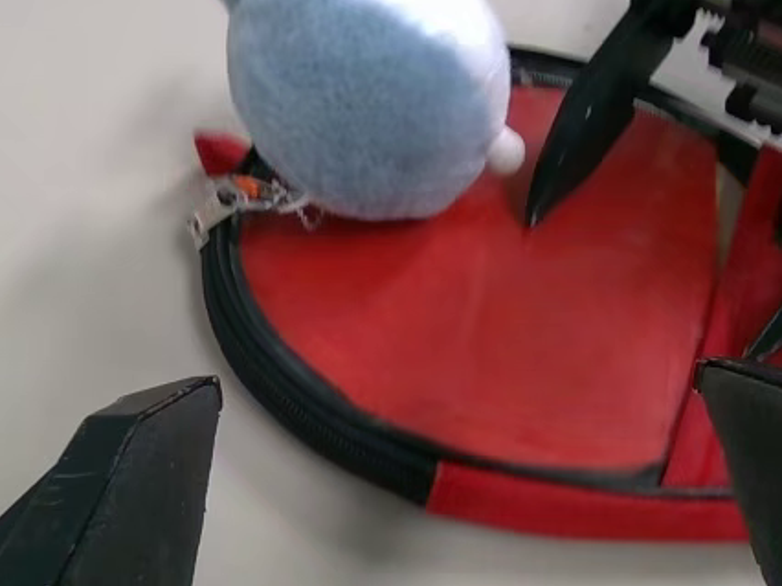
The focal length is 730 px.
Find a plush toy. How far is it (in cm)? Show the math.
Location: (369, 61)
Edge pixels: (231, 91), (489, 9)
Size in the image = √((489 - 231)² + (91 - 9)²) = 271 px
Actual size ≈ 6.9 cm
Depth = focal length × actual size / size in the image = 730 × 6.9 / 271 = 18.6 cm
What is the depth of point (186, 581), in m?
0.087
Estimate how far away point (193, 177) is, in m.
0.233
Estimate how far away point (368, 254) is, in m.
0.210
